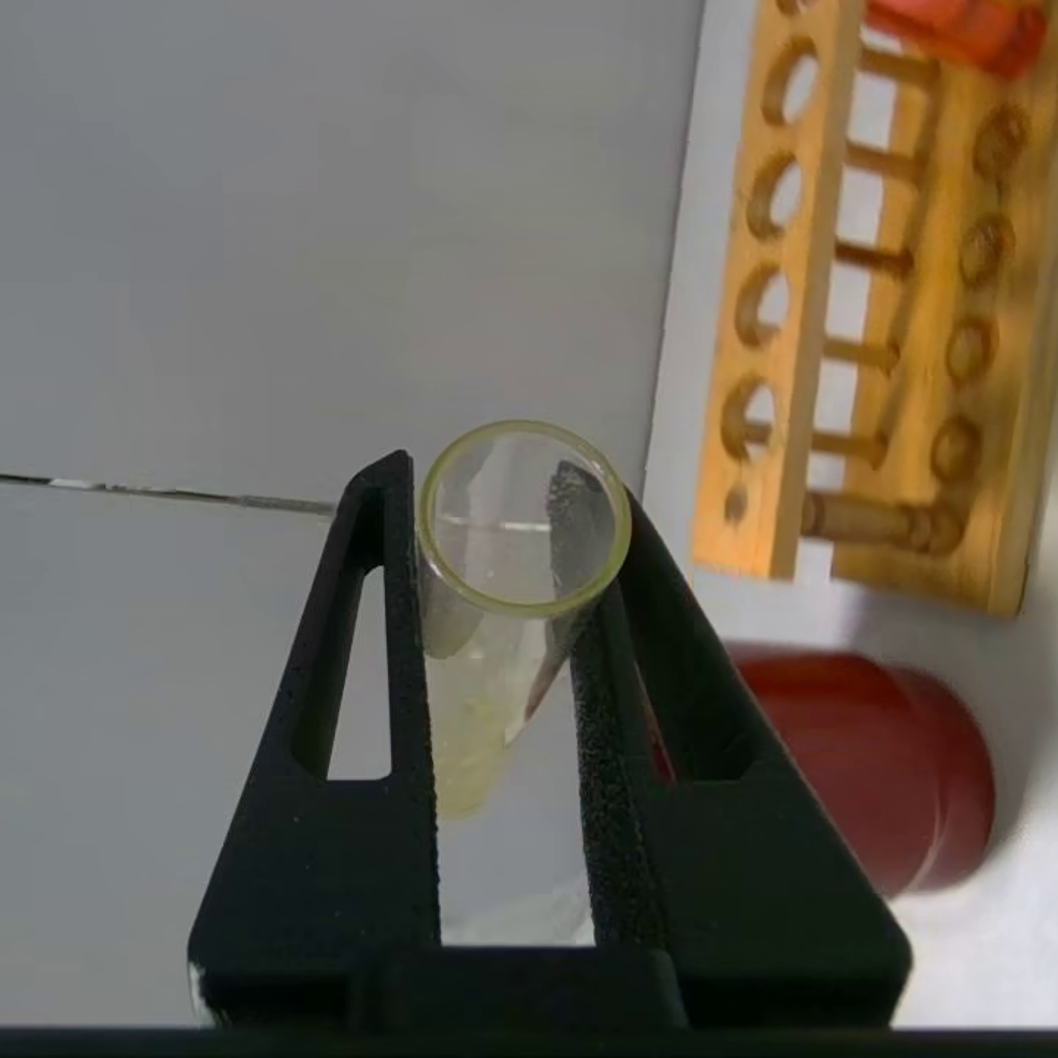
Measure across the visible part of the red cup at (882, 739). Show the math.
Physical size ≈ 7.3 cm
Edges: (828, 651), (967, 876)
Size in pixels = sqrt((967 - 828)^2 + (876 - 651)^2) = 264 px
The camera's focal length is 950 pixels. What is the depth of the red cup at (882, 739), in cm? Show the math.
Distance = focal length * physical size / size in pixels = 950 * 7.3 / 264 = 26.3 cm
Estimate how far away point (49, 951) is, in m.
0.42
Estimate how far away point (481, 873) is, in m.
0.48
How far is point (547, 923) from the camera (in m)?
0.49
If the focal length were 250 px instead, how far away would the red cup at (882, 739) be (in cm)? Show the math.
Distance = focal length * physical size / size in pixels = 250 * 7.3 / 264 = 6.9 cm
